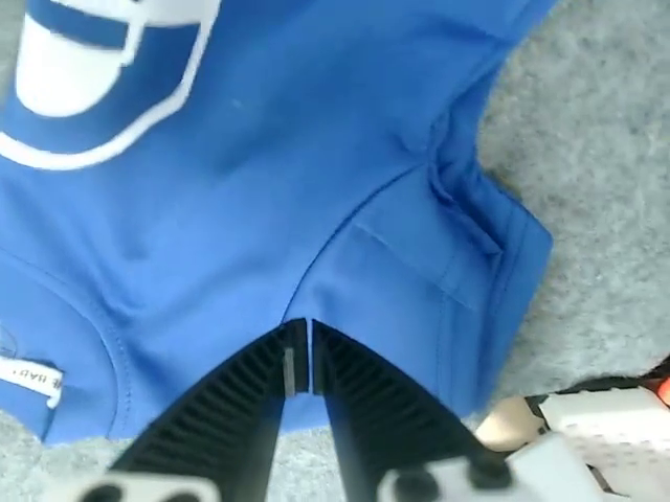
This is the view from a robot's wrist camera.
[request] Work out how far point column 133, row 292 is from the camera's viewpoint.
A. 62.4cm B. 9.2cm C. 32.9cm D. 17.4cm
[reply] D
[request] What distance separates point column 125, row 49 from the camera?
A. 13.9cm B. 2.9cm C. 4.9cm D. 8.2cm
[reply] A
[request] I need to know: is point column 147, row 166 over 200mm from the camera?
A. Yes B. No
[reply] B
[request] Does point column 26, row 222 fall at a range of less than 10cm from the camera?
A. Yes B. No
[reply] B
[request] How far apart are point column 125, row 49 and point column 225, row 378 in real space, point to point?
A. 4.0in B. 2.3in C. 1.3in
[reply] A
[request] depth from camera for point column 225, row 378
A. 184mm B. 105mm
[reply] B
